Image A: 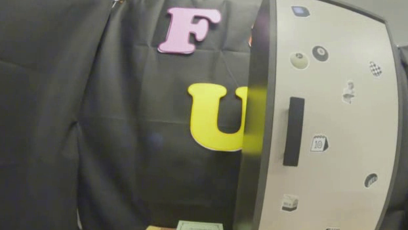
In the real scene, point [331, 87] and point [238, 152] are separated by 20.7 in, point to point.
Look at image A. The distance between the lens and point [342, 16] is 17.2 in.
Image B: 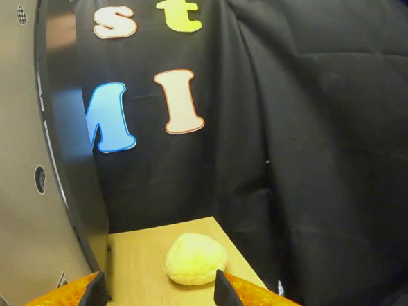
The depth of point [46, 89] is 10.6 in.
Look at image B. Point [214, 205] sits 36.5 in from the camera.
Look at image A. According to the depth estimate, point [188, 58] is 38.4 in from the camera.
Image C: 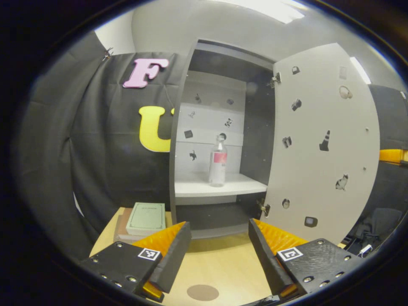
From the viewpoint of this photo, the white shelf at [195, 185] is 19.3 in away.
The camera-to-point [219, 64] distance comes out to 20.5 in.
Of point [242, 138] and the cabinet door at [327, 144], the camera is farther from point [242, 138].
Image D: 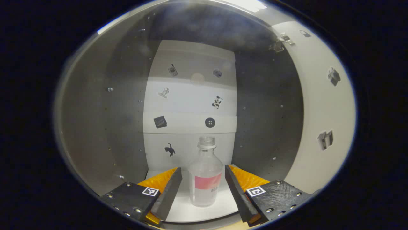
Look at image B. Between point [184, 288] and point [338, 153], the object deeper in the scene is point [338, 153].
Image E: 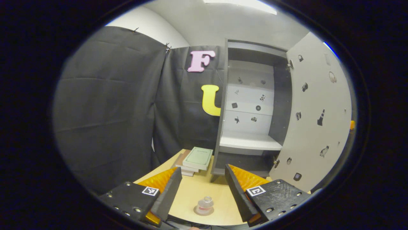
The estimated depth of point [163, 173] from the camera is 4.5 in.
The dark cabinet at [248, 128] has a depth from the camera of 28.1 in.
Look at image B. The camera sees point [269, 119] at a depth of 32.7 in.
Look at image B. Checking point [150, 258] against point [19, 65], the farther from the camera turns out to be point [150, 258].
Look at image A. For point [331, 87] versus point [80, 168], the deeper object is point [80, 168].
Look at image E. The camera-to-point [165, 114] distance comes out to 39.6 in.
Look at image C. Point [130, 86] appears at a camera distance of 29.4 in.
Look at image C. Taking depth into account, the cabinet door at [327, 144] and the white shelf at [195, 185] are 18.2 in apart.
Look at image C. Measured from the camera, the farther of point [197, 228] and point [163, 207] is point [163, 207].
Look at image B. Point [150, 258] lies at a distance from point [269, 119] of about 27.8 in.
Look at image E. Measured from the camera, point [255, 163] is 23.1 in away.
